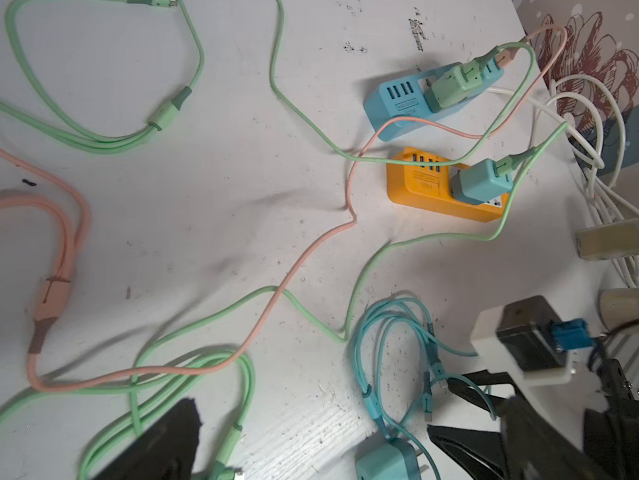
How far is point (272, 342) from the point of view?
0.258 metres

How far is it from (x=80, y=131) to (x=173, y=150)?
0.189 feet

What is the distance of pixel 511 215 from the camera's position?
0.413 meters

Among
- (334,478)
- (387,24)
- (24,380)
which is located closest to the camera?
(24,380)

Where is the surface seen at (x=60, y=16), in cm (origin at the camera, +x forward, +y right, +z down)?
(24.8, -19.0, -15.5)

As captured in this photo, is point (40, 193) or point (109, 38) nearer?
point (40, 193)

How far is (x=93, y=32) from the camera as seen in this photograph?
0.255 meters

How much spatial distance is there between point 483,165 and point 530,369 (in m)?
0.185

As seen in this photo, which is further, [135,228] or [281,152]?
[281,152]

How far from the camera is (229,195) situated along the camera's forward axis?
269 millimetres

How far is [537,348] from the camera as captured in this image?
17.1 centimetres

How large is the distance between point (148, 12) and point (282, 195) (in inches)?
7.03

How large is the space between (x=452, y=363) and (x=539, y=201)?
0.942 ft

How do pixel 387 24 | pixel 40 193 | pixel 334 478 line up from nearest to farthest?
pixel 40 193
pixel 334 478
pixel 387 24

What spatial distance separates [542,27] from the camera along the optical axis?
0.568m

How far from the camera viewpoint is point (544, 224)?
438mm

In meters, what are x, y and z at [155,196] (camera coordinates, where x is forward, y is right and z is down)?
(0.248, -0.121, -0.031)

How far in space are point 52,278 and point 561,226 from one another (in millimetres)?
591

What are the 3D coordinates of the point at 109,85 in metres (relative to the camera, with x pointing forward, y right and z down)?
(0.252, -0.157, -0.110)

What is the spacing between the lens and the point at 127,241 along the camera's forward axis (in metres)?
0.235

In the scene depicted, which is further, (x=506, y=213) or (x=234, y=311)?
(x=506, y=213)

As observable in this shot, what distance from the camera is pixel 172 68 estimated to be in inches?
10.73

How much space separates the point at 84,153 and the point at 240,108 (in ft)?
0.394
